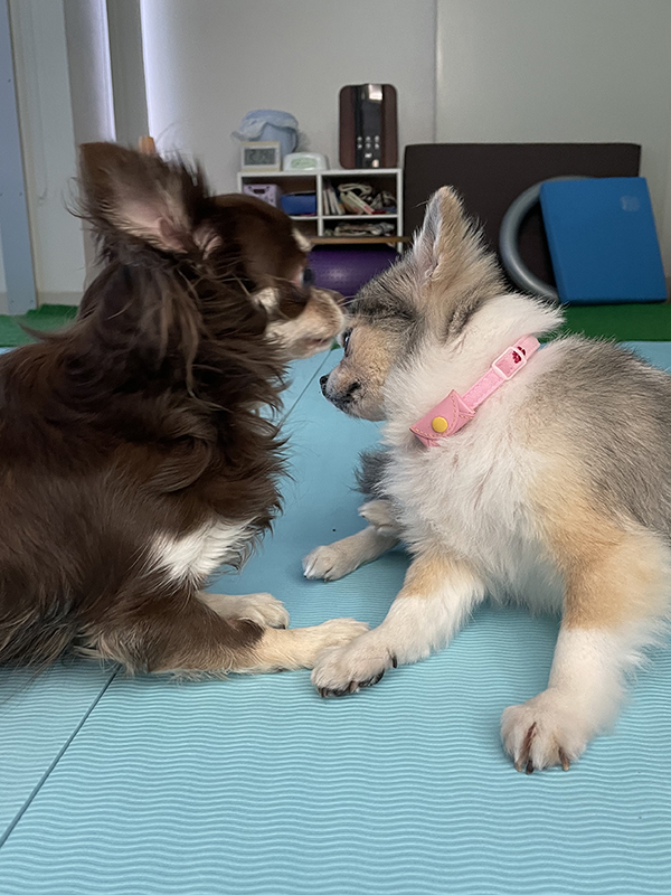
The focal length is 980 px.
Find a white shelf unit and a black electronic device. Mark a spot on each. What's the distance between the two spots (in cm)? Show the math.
White shelf unit: at (334, 179), depth ≈ 355.0 cm
Black electronic device: at (368, 126), depth ≈ 342.8 cm
Gap across the image ≈ 19.1 cm
Depth gap = 355.0 - 342.8 = 12.2 cm
Distance = √(gap across the image² + depth gap²) = √(19.1² + 12.2²) = 22.7 cm
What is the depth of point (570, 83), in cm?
356.2
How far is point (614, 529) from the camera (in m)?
1.169
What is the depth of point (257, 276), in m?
1.162
